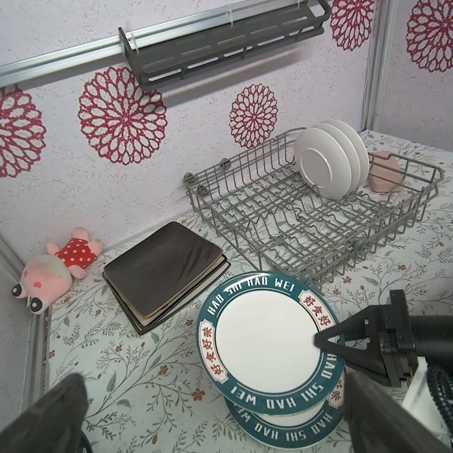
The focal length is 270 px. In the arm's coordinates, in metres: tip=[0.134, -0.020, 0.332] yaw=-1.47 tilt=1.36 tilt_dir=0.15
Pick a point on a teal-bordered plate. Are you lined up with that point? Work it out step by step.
Teal-bordered plate: at (298, 431)
Spot straight below the gripper: below the image
Gap right in the image ≈ 0.045 m
Gap up in the image ≈ 0.079 m
Image right, in the arm's axes = (cos(yaw), sin(yaw)) = (cos(-1.47), sin(-1.47)) = (0.101, -0.995)
Image up, in the arm's axes = (-sin(yaw), cos(yaw)) = (0.995, 0.101)
Move = gap right × image right + gap up × image up = 0.045 × (0.101, -0.995) + 0.079 × (0.995, 0.101) = (0.083, -0.037) m
Goal = tip + move = (0.134, -0.020) + (0.083, -0.037) = (0.217, -0.057) m
Length of the move = √(0.083² + (-0.037)²) = 0.091 m
Lined up (within 0.02 m)? 0.091 ≥ 0.02, so no
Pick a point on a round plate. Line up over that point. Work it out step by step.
Round plate: at (260, 317)
Spot straight below the gripper: below the image
Gap right in the image ≈ 0.018 m
Gap up in the image ≈ 0.183 m
Image right, in the arm's axes = (cos(yaw), sin(yaw)) = (cos(-1.47), sin(-1.47)) = (0.101, -0.995)
Image up, in the arm's axes = (-sin(yaw), cos(yaw)) = (0.995, 0.101)
Move = gap right × image right + gap up × image up = 0.018 × (0.101, -0.995) + 0.183 × (0.995, 0.101) = (0.184, 0.001) m
Goal = tip + move = (0.134, -0.020) + (0.184, 0.001) = (0.318, -0.019) m
Length of the move = √(0.184² + 0.001²) = 0.184 m
Lined up before the move (within 0.02 m)? 0.184 ≥ 0.02, so no
